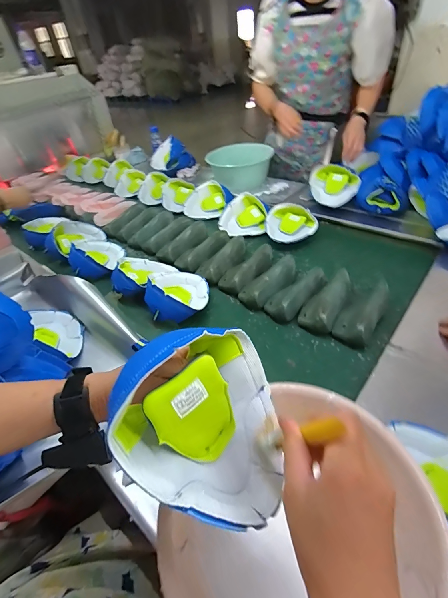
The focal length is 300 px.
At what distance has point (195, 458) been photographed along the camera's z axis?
296mm

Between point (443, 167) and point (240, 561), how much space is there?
1.20 m

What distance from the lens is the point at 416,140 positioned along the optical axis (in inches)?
45.03

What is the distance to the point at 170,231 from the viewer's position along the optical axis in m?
1.09

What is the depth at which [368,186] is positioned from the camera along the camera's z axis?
1.09 m

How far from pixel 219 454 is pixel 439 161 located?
1186 millimetres

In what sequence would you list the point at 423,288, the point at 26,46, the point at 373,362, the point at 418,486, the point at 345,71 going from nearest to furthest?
the point at 418,486 → the point at 373,362 → the point at 423,288 → the point at 345,71 → the point at 26,46

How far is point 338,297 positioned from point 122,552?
0.66 metres

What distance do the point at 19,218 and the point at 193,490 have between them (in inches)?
60.51

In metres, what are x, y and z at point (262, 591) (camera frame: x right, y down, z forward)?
(0.047, 0.358, 0.370)

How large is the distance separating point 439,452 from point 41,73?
2523 millimetres

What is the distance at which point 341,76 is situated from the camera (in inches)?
45.27

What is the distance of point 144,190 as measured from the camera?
1.49 meters

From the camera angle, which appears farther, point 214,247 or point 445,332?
point 214,247

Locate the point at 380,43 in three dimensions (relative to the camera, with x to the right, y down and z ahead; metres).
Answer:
(0.554, -0.902, 1.068)

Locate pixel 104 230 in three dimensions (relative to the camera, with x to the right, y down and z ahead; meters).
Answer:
(-0.482, -0.274, 1.216)

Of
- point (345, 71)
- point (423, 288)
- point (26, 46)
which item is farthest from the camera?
point (26, 46)

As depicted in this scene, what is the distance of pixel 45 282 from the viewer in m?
0.94

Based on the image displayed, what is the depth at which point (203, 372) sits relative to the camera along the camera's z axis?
28.7 centimetres

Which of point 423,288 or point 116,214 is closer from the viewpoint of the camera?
point 423,288

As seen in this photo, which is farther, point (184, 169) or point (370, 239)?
point (184, 169)

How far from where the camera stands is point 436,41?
4.185 ft

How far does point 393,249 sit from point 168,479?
0.97 meters
